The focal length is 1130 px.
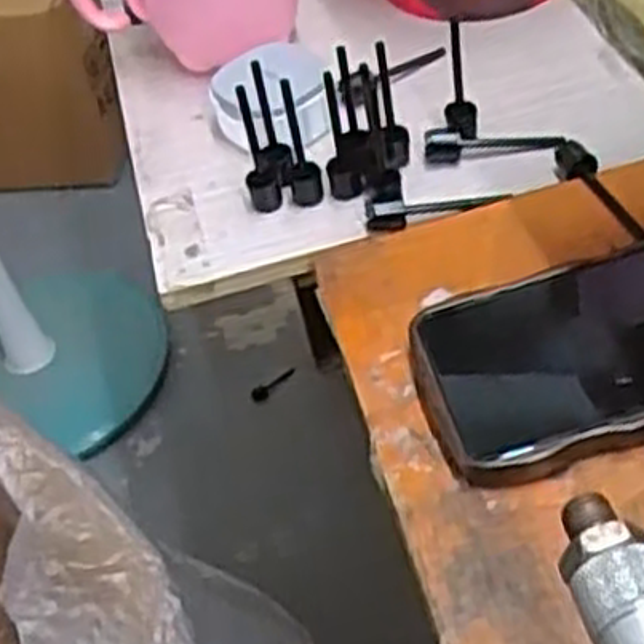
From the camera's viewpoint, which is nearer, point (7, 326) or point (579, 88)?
point (579, 88)

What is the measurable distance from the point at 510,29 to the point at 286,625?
0.52m

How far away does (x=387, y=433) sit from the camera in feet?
1.33

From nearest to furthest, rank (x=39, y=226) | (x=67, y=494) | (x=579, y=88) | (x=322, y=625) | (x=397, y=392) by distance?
(x=397, y=392) < (x=579, y=88) < (x=67, y=494) < (x=322, y=625) < (x=39, y=226)

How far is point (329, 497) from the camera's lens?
129.0 cm

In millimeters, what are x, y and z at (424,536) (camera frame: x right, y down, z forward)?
(34, 70, 376)

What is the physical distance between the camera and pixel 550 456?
37.9cm

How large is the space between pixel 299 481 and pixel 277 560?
0.09 m

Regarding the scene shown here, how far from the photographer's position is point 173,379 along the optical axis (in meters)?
1.39

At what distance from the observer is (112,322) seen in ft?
5.40

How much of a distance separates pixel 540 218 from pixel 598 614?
23.1cm

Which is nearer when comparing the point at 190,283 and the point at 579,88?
the point at 190,283

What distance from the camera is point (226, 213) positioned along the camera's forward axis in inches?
19.73

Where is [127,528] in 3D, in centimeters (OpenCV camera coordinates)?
(-12.1, 12.8, 73.5)

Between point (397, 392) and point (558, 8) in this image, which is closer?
point (397, 392)

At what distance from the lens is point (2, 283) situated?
1.31 metres

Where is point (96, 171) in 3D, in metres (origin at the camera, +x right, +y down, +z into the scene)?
(-0.344, -0.231, 1.744)

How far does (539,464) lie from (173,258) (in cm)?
18.9

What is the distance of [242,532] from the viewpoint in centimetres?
128.9

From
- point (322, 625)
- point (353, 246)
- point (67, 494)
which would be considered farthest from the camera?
point (322, 625)

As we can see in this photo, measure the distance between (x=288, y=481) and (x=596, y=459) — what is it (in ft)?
3.13

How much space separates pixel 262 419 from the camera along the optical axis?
1360 millimetres

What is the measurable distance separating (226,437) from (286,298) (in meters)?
0.20
